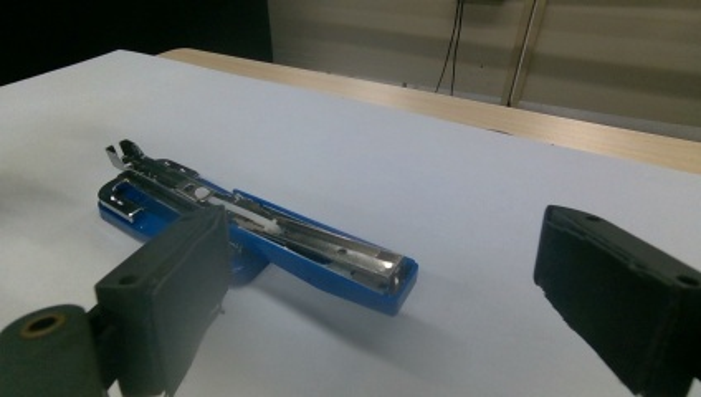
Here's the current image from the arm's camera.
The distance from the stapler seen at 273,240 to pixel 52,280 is 13.3 centimetres.
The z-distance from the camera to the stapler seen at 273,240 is 17.3 centimetres.
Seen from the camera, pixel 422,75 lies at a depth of 141.8 centimetres.
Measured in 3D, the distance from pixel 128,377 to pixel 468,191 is 22.3 centimetres.
